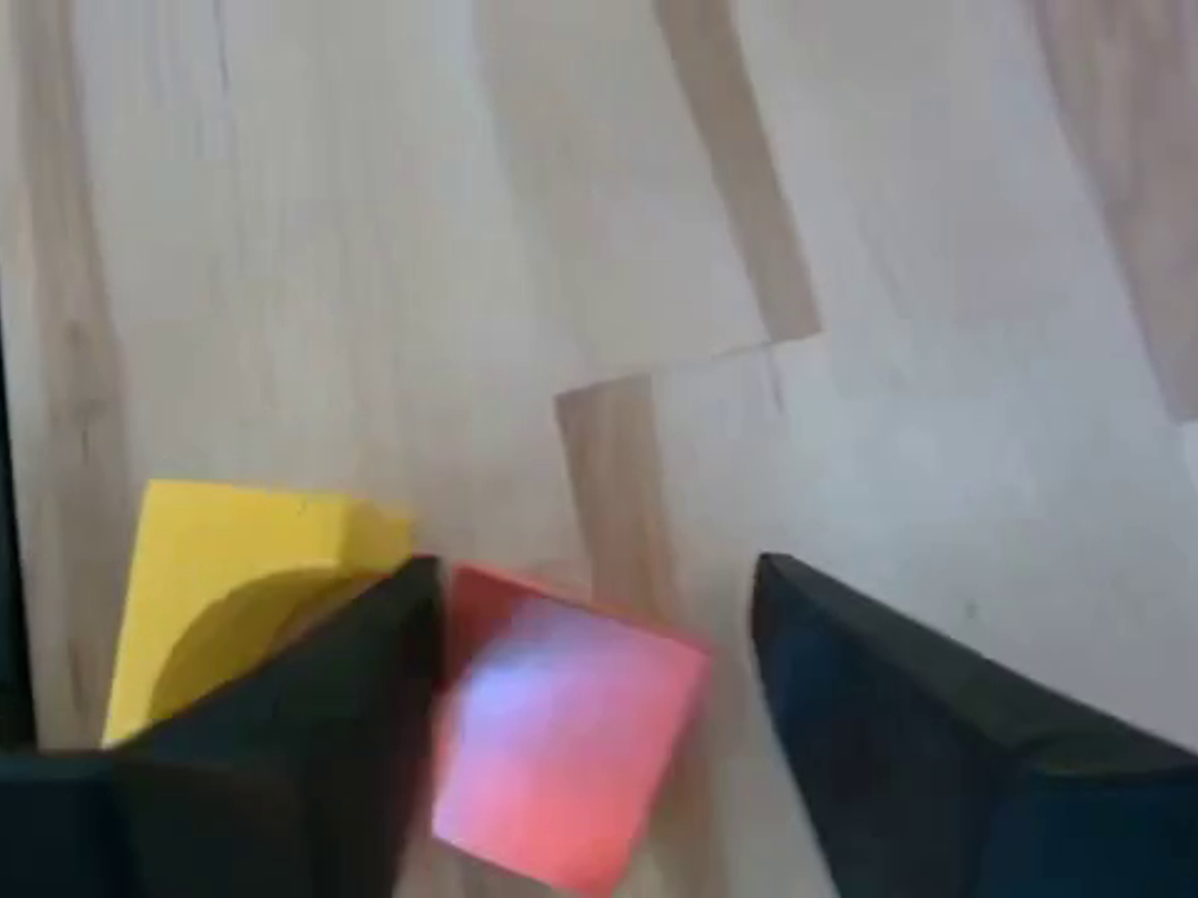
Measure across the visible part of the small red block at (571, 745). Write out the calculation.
Real span ≈ 2.8 cm
Edge pixels: (442, 699), (661, 777)
Apparent span = √((661 − 442)² + (777 − 699)²) = 232 px
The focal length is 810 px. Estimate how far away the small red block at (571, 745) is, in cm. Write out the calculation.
Distance = focal length × real span / apparent span = 810 × 2.8 / 232 = 9.8 cm
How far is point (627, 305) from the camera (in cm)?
13.2
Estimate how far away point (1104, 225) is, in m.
0.123
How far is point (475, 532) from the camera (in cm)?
13.0
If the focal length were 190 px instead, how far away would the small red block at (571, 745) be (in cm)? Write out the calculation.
Distance = focal length × real span / apparent span = 190 × 2.8 / 232 = 2.3 cm
